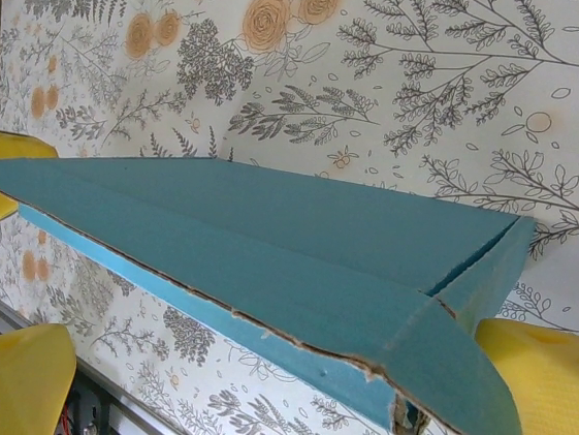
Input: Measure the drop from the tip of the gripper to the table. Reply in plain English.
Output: To bring its tips level with the table, the hand must descend 13.2 centimetres.
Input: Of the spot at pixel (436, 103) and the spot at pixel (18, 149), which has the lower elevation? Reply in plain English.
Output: The one that's lower is the spot at pixel (436, 103).
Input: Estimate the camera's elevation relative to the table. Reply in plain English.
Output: The camera is 20.6 centimetres above the table.
